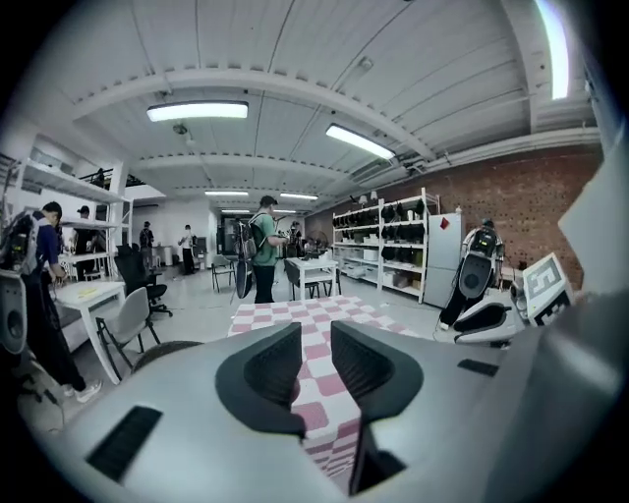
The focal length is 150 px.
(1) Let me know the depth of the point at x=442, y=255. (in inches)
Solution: The camera is 73.0 in from the point at x=442, y=255.
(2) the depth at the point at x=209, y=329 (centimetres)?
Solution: 155.7 cm.
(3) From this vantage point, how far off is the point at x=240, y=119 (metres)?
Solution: Somewhere near 1.552 m.
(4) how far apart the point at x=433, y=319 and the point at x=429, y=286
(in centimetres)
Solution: They're about 59.4 cm apart.
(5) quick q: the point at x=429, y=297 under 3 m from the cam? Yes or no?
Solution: yes
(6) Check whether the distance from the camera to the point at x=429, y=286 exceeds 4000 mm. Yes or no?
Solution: no
